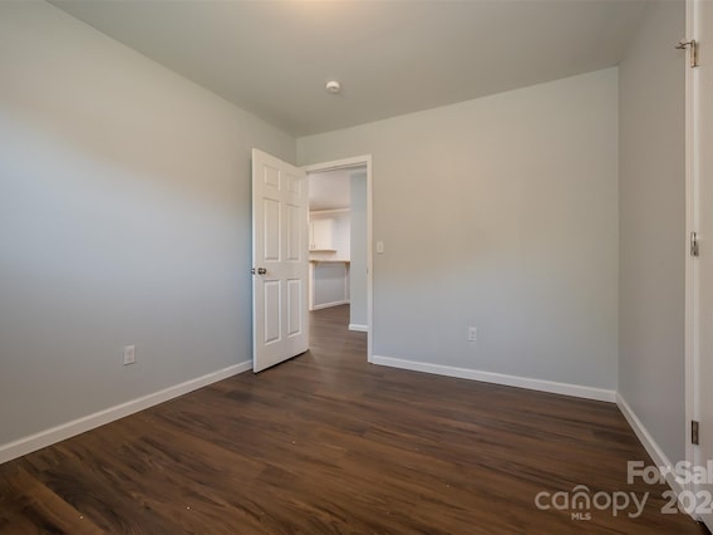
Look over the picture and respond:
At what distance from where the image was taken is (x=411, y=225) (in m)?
2.85

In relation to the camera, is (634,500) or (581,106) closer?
(634,500)

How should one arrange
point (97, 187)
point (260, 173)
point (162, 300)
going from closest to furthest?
1. point (97, 187)
2. point (162, 300)
3. point (260, 173)

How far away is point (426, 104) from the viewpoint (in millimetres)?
2674

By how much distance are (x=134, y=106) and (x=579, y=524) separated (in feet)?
10.5

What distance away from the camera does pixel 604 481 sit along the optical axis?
137 cm

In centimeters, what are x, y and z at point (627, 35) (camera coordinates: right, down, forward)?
(162, -139, 183)

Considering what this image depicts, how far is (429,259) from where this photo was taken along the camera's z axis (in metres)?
2.76

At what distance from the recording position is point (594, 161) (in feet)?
7.18

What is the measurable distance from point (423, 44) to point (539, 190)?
135 centimetres

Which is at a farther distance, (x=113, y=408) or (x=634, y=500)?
(x=113, y=408)

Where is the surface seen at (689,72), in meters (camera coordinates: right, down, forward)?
(1.29, -0.76, 1.19)

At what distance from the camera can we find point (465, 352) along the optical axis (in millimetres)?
2635

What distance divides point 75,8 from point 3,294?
158 centimetres

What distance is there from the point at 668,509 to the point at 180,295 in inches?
113

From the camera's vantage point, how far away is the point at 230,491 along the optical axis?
4.32ft

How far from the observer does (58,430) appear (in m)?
1.67

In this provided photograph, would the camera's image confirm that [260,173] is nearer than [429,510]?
No

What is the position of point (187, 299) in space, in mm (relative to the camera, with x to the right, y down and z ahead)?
(-1299, 246, 2336)

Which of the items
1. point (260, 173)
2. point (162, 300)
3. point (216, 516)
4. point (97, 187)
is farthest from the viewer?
point (260, 173)

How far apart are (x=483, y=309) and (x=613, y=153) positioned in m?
1.42

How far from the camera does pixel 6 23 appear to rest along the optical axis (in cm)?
149

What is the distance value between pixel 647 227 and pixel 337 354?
2.71 meters
